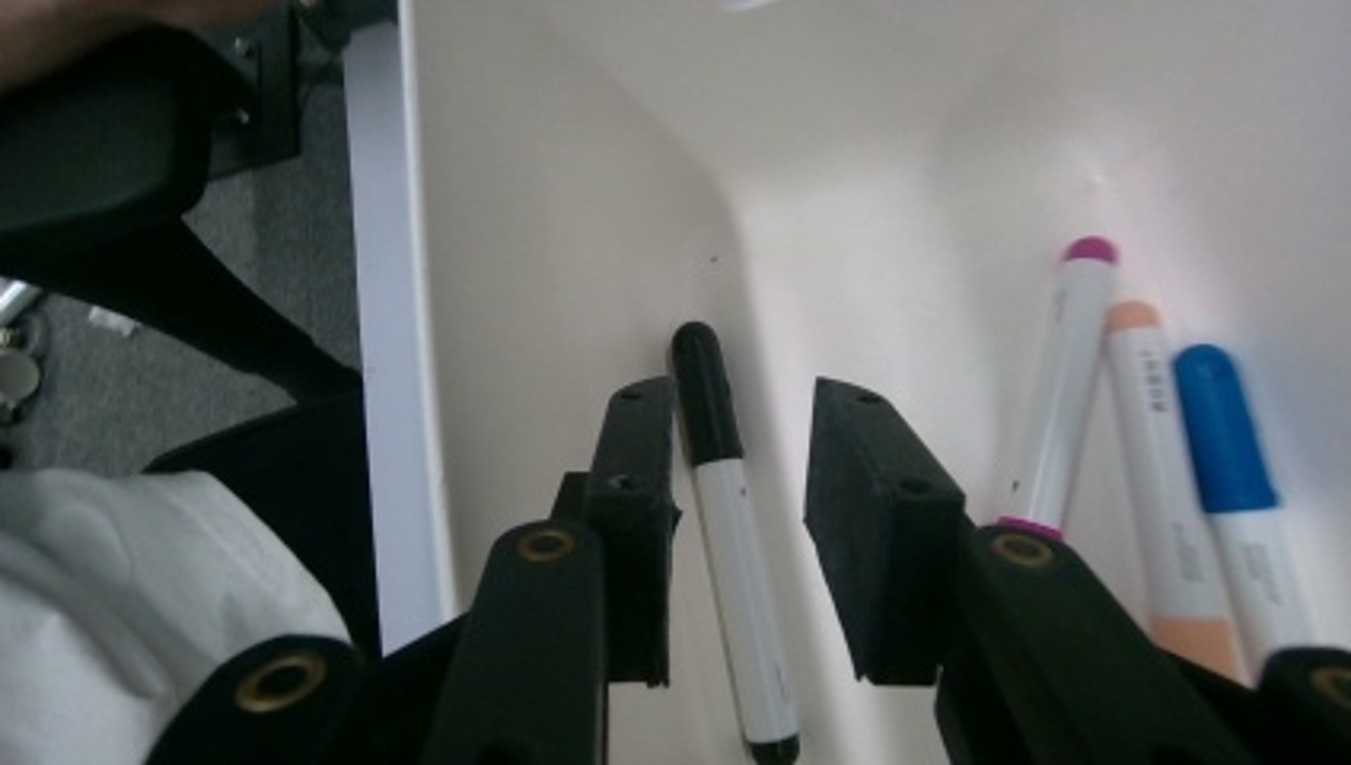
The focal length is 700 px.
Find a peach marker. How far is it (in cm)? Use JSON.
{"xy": [1161, 479], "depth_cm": 18.5}
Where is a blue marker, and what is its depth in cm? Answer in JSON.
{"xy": [1234, 463], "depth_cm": 18.2}
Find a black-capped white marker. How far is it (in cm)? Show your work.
Pixel: (731, 527)
Endpoints: (704, 550), (757, 539)
Span in pixels = sqrt((757 - 704)^2 + (550 - 539)^2) = 54 px
Physical span ≈ 1.6 cm
Depth = focal length * physical span / span in pixels = 700 * 1.6 / 54 = 20.7 cm
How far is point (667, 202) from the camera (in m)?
0.21
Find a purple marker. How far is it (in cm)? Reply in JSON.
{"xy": [1065, 374], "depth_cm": 19.6}
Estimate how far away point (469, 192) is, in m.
0.12
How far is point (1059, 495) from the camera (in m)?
0.19
